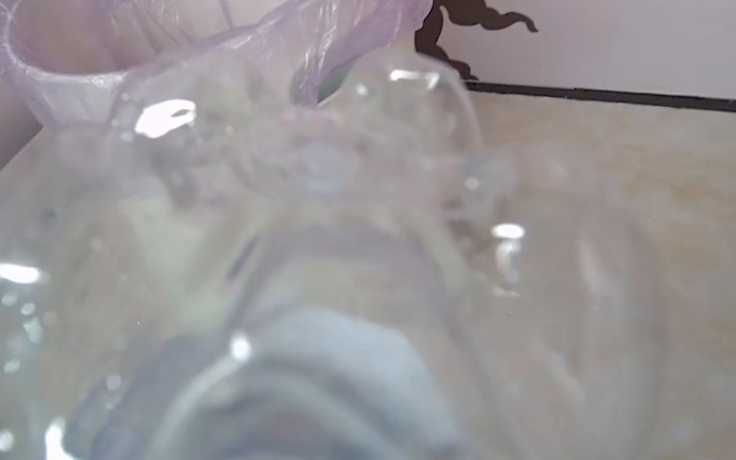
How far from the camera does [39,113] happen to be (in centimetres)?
29.1

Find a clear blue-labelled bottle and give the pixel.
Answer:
(307, 358)

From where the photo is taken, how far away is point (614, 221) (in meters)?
0.50

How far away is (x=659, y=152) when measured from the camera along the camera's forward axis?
55.6 cm

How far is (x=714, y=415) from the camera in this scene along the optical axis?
415 mm

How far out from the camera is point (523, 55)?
2.140 feet

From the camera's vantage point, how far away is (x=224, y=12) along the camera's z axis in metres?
0.47

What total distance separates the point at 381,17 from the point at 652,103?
42.7cm

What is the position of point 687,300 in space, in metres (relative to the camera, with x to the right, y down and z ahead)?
(0.232, 0.047, 0.466)

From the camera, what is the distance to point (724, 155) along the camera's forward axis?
0.54 meters

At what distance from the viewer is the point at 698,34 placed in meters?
0.58

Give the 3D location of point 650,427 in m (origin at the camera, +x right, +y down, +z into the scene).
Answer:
(0.178, 0.119, 0.408)

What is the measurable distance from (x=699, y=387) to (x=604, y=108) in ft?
0.92
